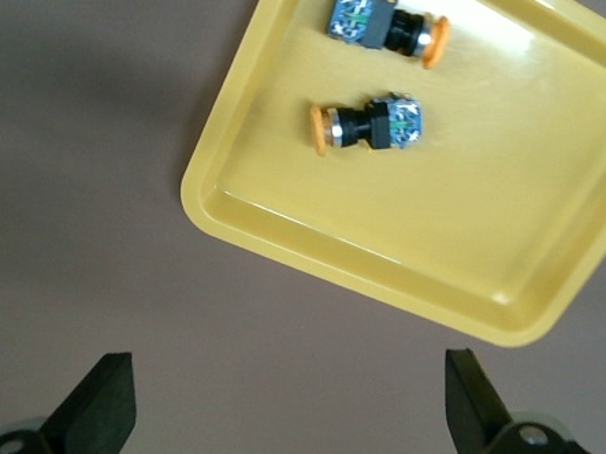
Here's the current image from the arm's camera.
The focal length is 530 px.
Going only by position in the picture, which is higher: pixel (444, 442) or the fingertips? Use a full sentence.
The fingertips are higher in the picture.
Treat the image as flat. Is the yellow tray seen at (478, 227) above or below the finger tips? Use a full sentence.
The yellow tray seen at (478, 227) appears above the finger tips in the image.
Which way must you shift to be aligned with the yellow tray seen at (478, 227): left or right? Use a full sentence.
The yellow tray seen at (478, 227) is positioned to the gripper's right.
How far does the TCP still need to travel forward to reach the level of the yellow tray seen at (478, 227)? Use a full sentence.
The yellow tray seen at (478, 227) lies ahead of the gripper tips, along the gripper axis, by 276 mm.
